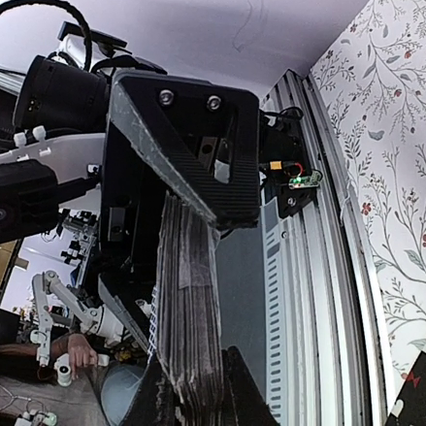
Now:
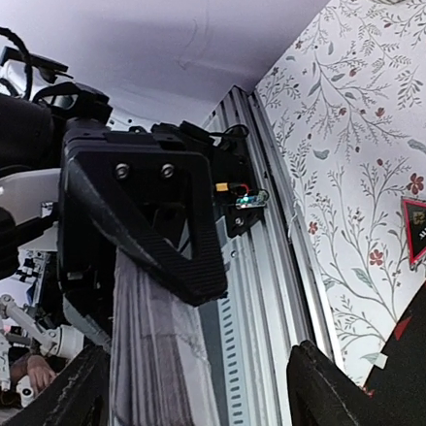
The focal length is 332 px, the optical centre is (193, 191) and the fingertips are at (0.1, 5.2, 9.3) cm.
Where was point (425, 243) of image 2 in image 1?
out of view
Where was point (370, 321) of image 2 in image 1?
[420, 305]
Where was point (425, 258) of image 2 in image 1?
out of view
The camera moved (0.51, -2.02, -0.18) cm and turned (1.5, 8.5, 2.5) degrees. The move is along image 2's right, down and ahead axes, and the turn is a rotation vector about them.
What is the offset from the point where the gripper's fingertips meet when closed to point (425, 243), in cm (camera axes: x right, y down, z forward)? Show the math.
Match in image 1: out of view, so can't triangulate
Depth by eye ≈ 22.1 cm
Right of the camera ≈ 18.8 cm
Down from the camera ≈ 4.2 cm
From the fingertips = (right, down, depth) - fingertips = (18.8, 4.2, 22.1) - (0.1, 5.2, 9.3) = (18.7, -1.0, 12.8) cm
Between the fingers? no
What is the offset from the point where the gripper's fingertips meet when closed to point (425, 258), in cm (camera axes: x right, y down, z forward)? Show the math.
Match in image 1: out of view, so can't triangulate
Depth by eye ≈ 22.4 cm
Right of the camera ≈ 19.2 cm
Down from the camera ≈ 5.5 cm
From the fingertips = (right, down, depth) - fingertips = (19.2, 5.5, 22.4) - (0.1, 5.2, 9.3) = (19.1, 0.3, 13.1) cm
Between the fingers? no
